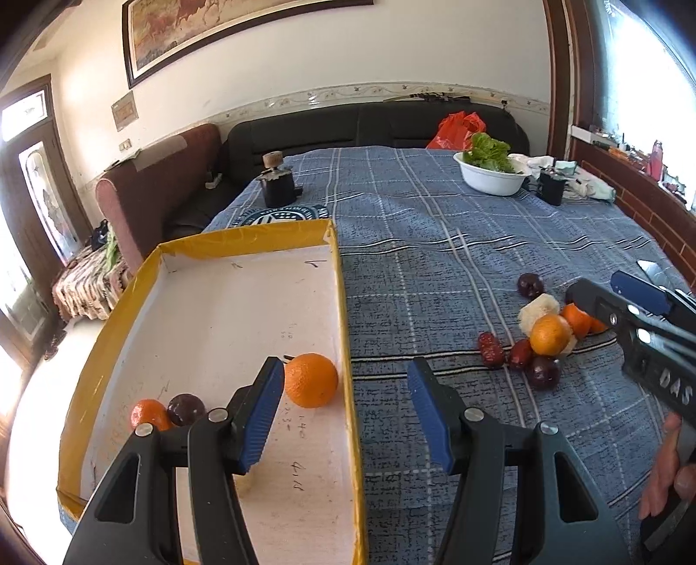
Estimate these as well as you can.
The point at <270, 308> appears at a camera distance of 24.5 cm.
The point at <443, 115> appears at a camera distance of 121.6 cm.
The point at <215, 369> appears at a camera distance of 19.7 cm.
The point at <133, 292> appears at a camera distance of 22.7 cm.
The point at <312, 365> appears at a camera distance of 15.9 cm.
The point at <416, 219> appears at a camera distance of 33.6 cm.
